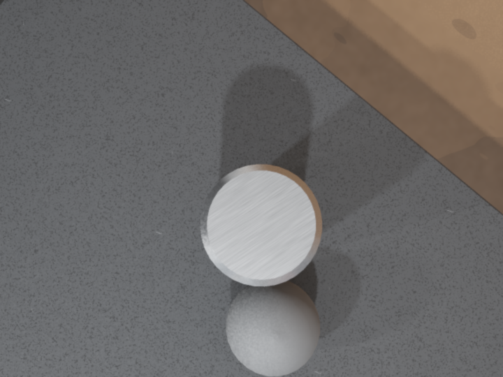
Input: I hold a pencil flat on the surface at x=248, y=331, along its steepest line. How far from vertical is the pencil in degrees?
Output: 56
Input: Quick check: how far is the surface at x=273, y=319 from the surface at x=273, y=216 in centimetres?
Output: 9
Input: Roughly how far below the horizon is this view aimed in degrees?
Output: 85
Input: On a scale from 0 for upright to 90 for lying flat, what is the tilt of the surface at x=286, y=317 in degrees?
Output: 67
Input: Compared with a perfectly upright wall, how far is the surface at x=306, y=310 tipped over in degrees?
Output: 38
